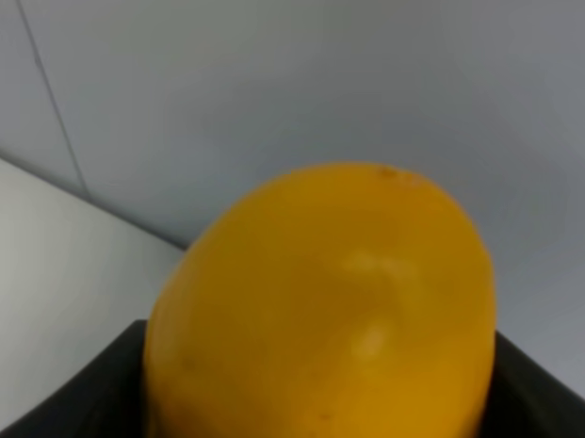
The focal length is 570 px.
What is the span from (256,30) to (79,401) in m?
0.155

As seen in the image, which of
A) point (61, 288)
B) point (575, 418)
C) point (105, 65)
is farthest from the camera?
point (61, 288)

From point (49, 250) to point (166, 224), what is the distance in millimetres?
79

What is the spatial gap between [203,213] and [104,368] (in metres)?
0.228

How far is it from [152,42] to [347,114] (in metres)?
0.094

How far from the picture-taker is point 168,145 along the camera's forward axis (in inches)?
11.76

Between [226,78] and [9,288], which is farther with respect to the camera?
[9,288]

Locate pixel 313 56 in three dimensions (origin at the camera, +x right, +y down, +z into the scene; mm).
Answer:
(8, -59, 207)

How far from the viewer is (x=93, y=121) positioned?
12.56 inches

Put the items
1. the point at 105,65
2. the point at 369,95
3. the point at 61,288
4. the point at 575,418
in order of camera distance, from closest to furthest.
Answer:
1. the point at 575,418
2. the point at 369,95
3. the point at 105,65
4. the point at 61,288

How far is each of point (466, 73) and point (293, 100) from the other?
0.241 feet

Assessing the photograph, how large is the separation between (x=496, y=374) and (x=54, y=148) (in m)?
0.330

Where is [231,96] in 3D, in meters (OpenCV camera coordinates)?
(-0.027, -0.053, 0.247)

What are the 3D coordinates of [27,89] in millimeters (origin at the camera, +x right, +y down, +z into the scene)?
(-153, -75, 331)

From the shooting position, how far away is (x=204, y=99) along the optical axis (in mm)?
257

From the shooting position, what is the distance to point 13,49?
1.011 feet

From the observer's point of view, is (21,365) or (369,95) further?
(21,365)

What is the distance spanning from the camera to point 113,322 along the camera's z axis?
0.341 m

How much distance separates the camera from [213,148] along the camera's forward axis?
0.280 meters

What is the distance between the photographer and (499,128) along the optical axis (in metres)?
0.187

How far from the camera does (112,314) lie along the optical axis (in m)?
0.345

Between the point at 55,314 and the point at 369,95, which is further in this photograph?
the point at 55,314

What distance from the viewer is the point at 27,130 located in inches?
14.49
